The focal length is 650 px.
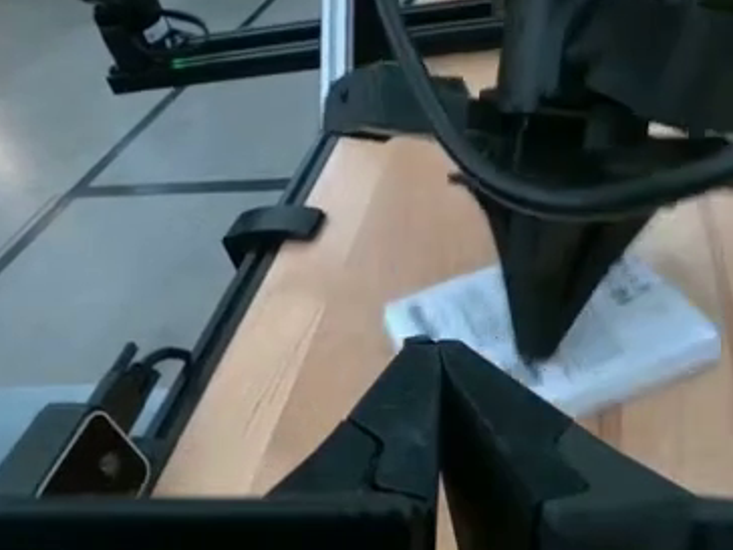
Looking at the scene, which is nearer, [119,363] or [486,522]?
[486,522]

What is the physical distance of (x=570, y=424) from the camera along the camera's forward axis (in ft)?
0.243

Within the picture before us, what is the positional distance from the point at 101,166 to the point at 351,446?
2640 millimetres

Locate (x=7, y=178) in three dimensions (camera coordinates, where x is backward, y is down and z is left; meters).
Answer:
(-2.578, -0.385, 1.428)

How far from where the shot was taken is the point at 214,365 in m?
0.322

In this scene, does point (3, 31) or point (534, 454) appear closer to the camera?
point (534, 454)

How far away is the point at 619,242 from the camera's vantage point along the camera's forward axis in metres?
0.248

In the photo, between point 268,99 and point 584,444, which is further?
point 268,99

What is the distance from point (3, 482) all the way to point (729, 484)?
0.248 m

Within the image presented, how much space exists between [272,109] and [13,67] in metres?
2.129

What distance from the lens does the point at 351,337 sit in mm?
315

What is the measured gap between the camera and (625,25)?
0.666 feet

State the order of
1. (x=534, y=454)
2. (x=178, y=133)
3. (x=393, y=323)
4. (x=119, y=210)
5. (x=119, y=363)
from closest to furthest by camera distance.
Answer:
(x=534, y=454) → (x=119, y=363) → (x=393, y=323) → (x=119, y=210) → (x=178, y=133)

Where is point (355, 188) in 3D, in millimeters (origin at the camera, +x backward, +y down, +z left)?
(-415, -55, 7)

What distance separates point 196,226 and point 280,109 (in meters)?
0.734

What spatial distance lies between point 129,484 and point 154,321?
149.2 cm

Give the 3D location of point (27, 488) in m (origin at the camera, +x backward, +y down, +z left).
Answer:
(-0.223, 0.072, 0.115)

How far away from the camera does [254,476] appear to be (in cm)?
26.8

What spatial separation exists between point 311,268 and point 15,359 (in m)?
1.610

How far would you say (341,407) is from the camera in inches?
11.16

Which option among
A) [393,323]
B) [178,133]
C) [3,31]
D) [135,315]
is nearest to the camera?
[393,323]

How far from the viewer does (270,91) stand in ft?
8.722

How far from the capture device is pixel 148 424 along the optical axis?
298 mm
